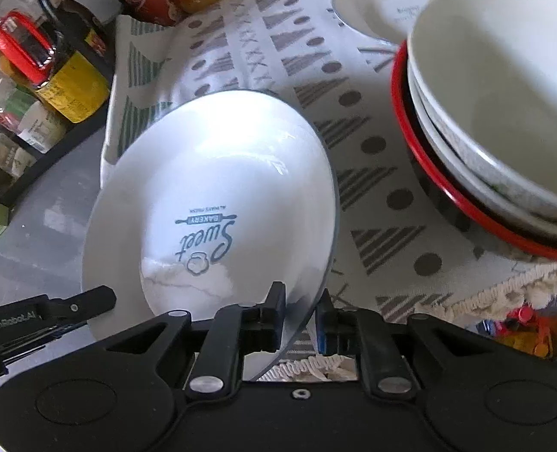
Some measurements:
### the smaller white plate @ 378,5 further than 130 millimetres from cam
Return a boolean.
true

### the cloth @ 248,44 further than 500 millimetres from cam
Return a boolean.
false

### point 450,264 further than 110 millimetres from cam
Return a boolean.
true

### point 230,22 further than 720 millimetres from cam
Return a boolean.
false

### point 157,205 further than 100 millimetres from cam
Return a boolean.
true

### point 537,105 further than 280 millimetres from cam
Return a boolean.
false

